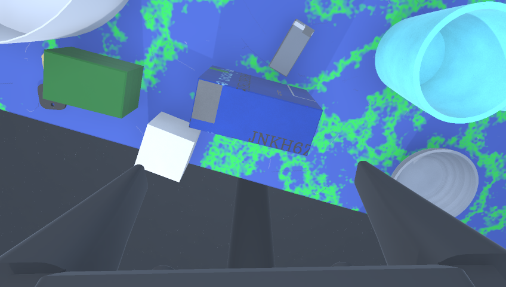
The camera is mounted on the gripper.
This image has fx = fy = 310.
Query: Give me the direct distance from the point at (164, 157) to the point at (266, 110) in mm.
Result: 124
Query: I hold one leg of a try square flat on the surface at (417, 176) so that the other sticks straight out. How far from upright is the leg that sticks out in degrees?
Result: 0
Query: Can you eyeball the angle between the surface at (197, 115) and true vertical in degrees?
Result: 90
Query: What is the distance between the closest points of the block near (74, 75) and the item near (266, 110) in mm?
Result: 70
